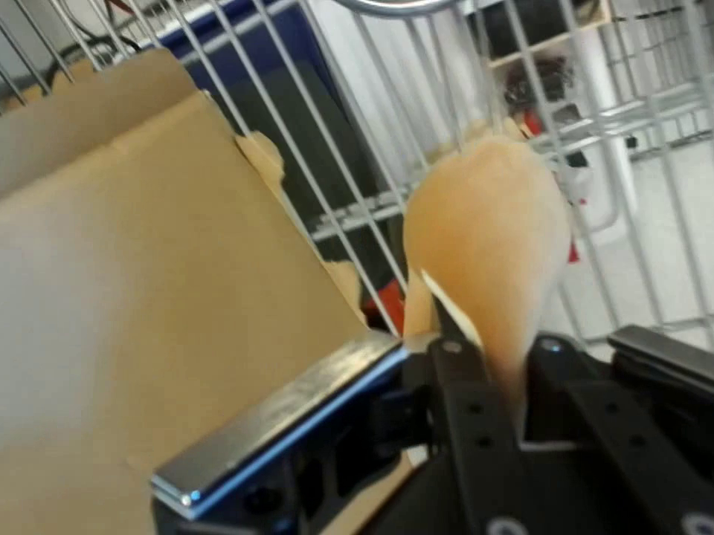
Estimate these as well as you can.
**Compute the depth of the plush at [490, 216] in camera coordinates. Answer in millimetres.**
About 149 mm from the camera.

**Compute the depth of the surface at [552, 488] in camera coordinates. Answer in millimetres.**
About 87 mm from the camera.

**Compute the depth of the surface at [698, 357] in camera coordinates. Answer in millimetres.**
About 118 mm from the camera.

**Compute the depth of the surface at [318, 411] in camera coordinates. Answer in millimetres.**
About 105 mm from the camera.

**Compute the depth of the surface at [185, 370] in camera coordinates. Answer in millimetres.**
About 250 mm from the camera.

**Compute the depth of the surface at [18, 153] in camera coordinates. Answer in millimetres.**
About 217 mm from the camera.

